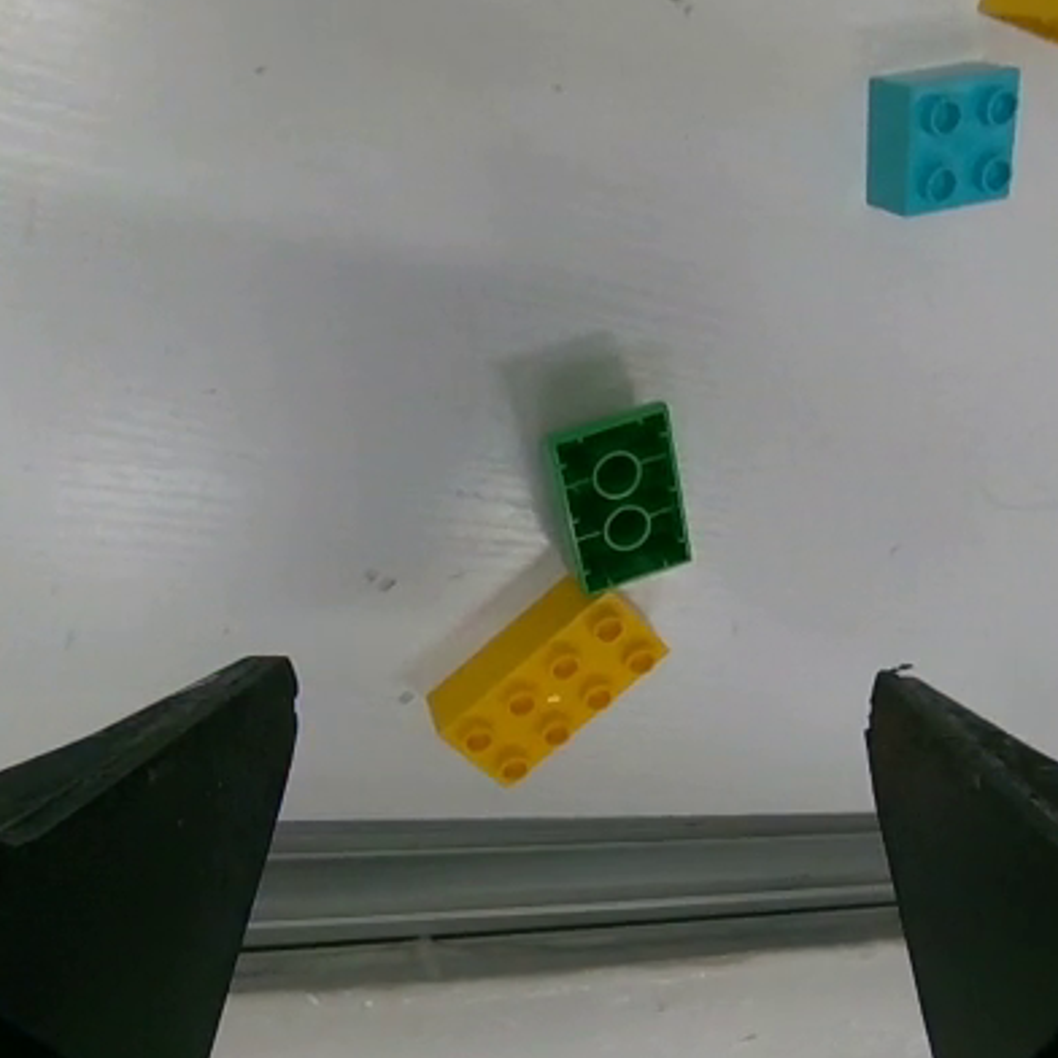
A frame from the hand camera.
### Calling sorted(objects, key=lambda o: o.y) on pixel coordinates with y pointing down, which is last, the teal lego near (945, 117) or the yellow lego near (573, 654)?
the yellow lego

### If the teal lego near (945, 117) slid into the green lego near (614, 465), which way would the green lego near (614, 465) get knocked from the camera's view, right or left?
left

### If the green lego near (614, 465) started tipping sideways toward the teal lego near (945, 117), which side of the green lego near (614, 465), left or right as the camera sees it, would need a brace?
right

